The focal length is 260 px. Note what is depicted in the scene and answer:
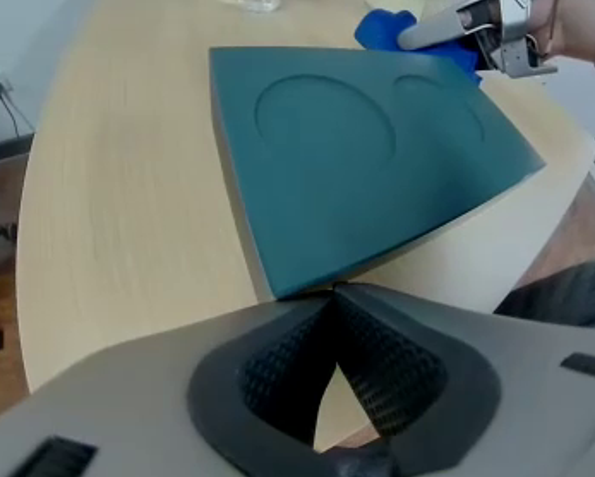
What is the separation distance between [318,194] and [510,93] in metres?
0.53

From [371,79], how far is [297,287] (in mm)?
127

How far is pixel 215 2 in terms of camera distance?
0.27m

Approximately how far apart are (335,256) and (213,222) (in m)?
0.09

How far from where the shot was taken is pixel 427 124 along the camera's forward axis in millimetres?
132

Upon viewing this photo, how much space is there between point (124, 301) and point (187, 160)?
10.0 cm

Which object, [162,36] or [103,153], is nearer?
[103,153]

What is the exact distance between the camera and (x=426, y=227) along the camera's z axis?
118 mm

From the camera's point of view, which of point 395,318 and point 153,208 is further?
point 153,208

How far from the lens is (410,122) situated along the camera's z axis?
129 millimetres

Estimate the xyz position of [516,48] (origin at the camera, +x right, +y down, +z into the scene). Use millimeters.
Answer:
(222, -175, 155)

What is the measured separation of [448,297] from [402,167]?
0.366 ft

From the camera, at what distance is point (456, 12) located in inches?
6.19

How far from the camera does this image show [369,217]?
0.374 ft

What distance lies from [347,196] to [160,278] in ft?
0.38

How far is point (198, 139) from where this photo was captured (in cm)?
18.3

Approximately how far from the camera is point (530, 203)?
0.24 metres

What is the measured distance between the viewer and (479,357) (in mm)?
55

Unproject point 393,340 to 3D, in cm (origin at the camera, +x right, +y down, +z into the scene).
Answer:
(2.8, 3.3, 7.9)

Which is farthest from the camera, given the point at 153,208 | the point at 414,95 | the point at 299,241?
the point at 153,208

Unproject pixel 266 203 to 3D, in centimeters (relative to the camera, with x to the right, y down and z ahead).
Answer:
(-1.3, -1.5, 11.0)

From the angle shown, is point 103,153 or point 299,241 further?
point 103,153

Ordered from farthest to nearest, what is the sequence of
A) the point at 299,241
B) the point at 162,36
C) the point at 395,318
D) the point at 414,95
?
the point at 162,36 → the point at 414,95 → the point at 299,241 → the point at 395,318
